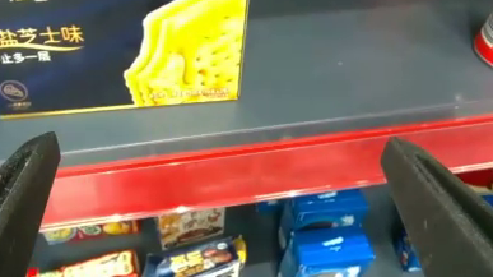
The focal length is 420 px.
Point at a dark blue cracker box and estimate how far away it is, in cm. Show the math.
Location: (328, 261)
Edges: (279, 270), (372, 260)
Size in the image = √((372 - 279)² + (270 - 260)²) = 94 px
True size ≈ 11.8 cm
Distance from the camera = focal length · true size / size in the image = 420 · 11.8 / 94 = 52.7 cm
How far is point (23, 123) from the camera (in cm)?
26.7
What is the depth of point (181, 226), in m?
0.605
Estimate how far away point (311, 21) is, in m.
0.333
